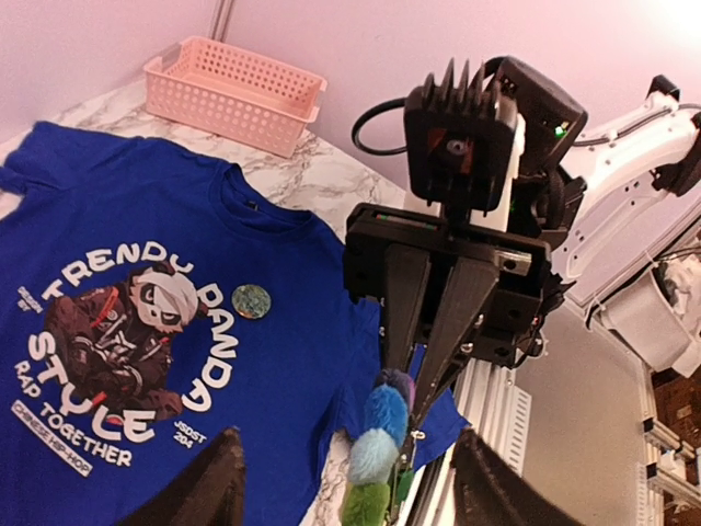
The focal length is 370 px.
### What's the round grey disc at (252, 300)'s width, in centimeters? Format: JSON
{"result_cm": 4.3}

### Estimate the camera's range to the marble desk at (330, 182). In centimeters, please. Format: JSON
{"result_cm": 60.8}

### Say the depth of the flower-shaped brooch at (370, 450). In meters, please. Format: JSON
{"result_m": 0.084}

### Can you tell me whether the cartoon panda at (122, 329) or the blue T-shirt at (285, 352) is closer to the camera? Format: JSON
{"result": "cartoon panda"}

